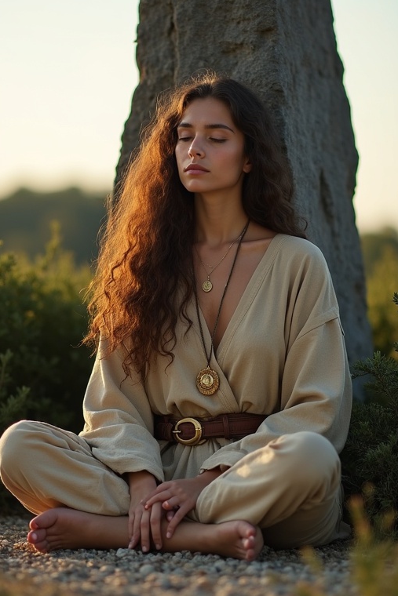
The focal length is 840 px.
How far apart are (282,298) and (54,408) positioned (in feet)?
7.58

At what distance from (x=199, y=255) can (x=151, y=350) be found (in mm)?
572

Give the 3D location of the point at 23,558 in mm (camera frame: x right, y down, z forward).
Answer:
(-706, 1047, 3369)

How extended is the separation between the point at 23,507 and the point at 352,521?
2.23m

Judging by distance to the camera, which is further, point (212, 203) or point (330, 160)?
point (330, 160)

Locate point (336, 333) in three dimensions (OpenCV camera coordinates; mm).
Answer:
(624, 162, 3812)

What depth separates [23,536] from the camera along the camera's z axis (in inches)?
163

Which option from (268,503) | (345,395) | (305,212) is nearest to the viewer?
(268,503)

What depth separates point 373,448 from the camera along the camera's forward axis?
12.8 feet

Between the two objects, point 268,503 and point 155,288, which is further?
point 155,288

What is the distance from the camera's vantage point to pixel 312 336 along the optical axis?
3.76m

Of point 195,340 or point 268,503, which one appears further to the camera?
point 195,340

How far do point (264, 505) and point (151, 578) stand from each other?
64 cm

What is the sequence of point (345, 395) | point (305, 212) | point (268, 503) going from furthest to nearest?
point (305, 212), point (345, 395), point (268, 503)

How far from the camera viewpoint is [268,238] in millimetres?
4180

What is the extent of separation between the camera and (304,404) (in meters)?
3.63

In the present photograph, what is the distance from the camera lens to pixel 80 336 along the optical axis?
6028 millimetres

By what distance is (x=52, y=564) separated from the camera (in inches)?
123

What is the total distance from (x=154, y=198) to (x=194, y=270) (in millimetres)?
507

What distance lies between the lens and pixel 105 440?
3.87 meters

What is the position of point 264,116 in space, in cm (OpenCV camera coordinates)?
(33, -92, 426)

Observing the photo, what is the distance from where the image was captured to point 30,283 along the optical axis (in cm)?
597

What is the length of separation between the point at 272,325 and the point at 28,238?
1545 inches
